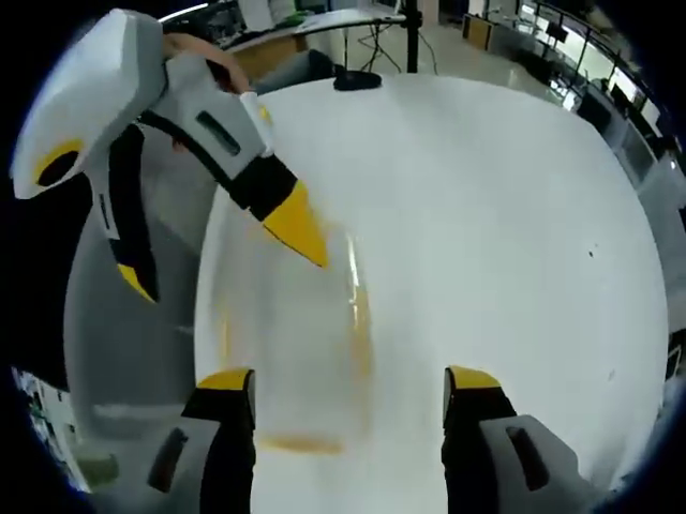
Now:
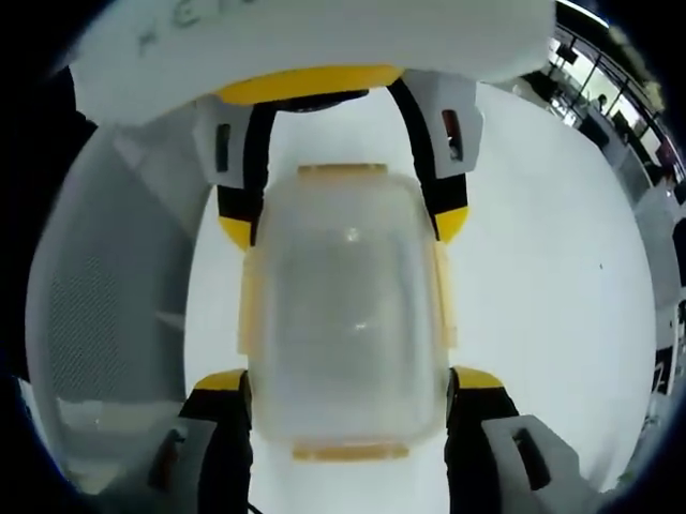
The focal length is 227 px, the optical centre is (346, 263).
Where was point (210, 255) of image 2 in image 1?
[212, 273]
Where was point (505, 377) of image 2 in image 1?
hidden
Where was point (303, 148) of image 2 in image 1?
hidden
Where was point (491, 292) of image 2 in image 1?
[449, 290]
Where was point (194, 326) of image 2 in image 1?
[202, 329]
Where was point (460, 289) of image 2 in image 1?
[415, 289]
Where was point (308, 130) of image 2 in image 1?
[285, 157]
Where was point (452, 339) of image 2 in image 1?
[408, 335]
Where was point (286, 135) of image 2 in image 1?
hidden
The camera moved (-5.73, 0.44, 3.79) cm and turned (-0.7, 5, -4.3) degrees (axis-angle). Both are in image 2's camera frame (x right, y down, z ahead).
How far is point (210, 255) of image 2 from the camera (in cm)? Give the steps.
In image 1: (212, 273)
Lens distortion: too large to triangulate
Depth by eye ≈ 20.6 cm
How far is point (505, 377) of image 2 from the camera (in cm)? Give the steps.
In image 1: hidden, so can't triangulate
Depth by eye ≈ 16.1 cm
